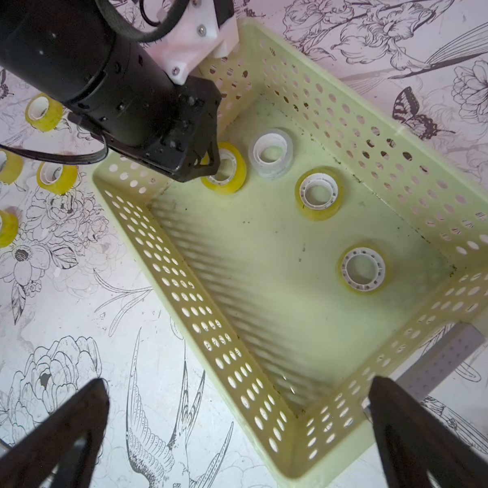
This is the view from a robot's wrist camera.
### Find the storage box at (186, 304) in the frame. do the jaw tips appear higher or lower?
lower

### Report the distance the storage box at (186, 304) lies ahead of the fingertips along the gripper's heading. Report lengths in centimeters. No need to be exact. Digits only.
13

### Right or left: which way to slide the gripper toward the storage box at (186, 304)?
left

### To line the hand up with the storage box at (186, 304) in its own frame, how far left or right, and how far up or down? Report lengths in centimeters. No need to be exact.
5 left; 6 down

